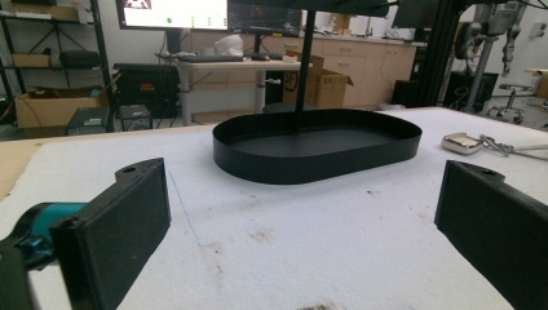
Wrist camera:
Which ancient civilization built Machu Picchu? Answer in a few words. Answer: The Inca
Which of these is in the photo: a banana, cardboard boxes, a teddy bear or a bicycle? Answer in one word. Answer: Boxes
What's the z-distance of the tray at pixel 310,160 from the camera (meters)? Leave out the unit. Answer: 0.28
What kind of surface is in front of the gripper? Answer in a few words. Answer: A white tabletop with dark smudges
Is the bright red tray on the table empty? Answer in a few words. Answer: The tray is black, not red
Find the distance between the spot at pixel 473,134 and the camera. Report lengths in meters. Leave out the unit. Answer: 0.49
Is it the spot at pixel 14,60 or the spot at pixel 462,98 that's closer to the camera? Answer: spot at pixel 14,60
